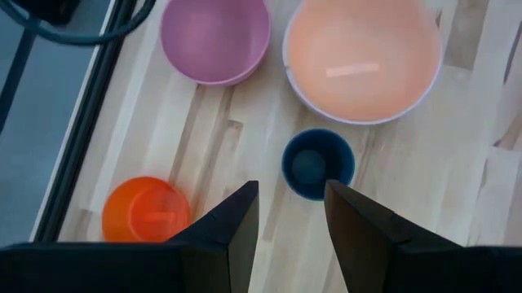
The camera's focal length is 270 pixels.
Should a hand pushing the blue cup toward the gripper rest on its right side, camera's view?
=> yes
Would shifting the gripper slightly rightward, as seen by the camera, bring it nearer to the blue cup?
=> yes
